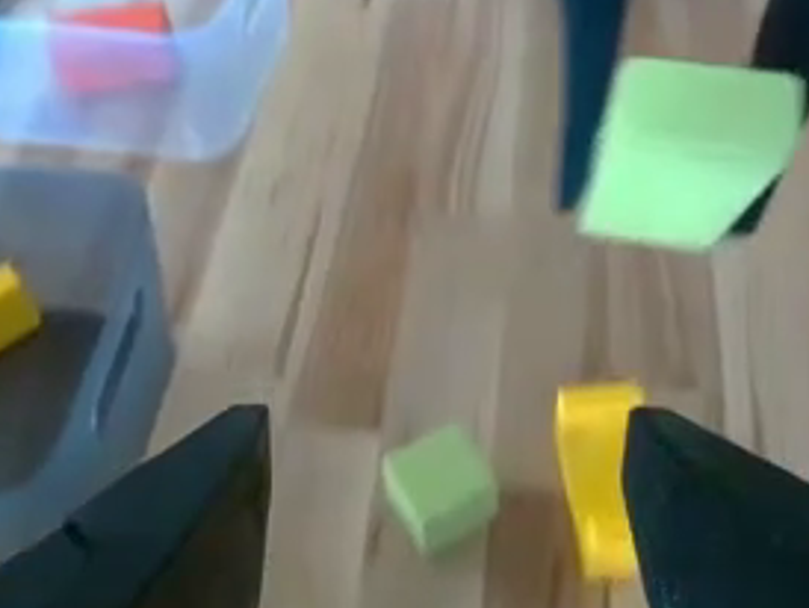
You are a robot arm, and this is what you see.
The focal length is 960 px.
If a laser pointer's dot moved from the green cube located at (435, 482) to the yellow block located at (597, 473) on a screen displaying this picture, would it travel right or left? right
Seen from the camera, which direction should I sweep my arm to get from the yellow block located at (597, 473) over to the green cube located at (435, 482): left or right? left
